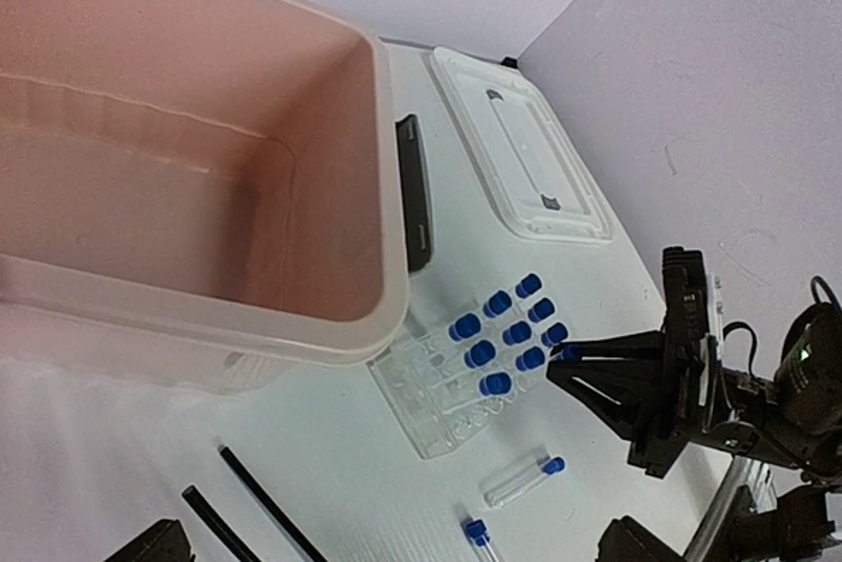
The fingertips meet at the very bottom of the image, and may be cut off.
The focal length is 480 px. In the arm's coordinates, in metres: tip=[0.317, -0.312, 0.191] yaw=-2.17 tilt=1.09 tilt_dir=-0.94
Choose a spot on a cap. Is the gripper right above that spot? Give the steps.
Cap: pixel (543, 307)
Going straight down, the gripper lands at: (215, 554)
Offset right in the image: about 0.173 m
Offset up in the image: about 0.162 m
Image right, in the arm's axes = (cos(yaw), sin(yaw)) = (cos(-2.17), sin(-2.17)) = (-0.564, -0.826)
Image up, in the arm's axes = (-sin(yaw), cos(yaw)) = (0.826, -0.564)
Move = offset right * image right + offset up * image up = 0.173 * (-0.564, -0.826) + 0.162 * (0.826, -0.564) = (0.036, -0.234) m
Goal = tip + move = (0.317, -0.312) + (0.036, -0.234) = (0.353, -0.546) m
Length of the move = sqrt(0.036^2 + (-0.234)^2) = 0.237 m
Lined up (within 0.02 m)? 0.237 >= 0.02, so no
